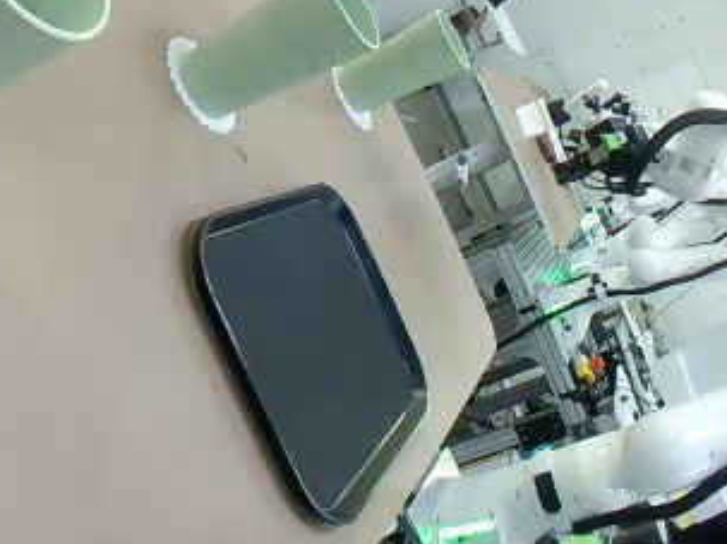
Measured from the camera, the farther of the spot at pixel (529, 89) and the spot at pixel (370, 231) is the spot at pixel (529, 89).
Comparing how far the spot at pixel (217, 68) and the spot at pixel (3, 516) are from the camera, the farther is the spot at pixel (217, 68).
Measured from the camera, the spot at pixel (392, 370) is 887 mm away.
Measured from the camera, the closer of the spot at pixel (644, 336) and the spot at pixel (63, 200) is the spot at pixel (63, 200).
